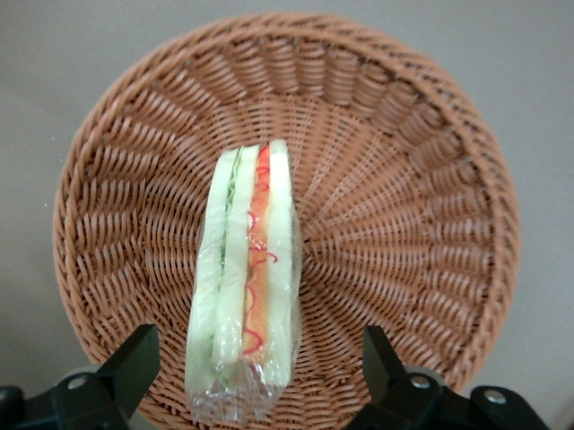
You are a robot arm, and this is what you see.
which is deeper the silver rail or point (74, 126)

silver rail not found

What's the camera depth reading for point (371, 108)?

9.2 inches

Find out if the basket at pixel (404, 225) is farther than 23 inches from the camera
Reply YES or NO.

NO

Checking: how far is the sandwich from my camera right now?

6.8 inches

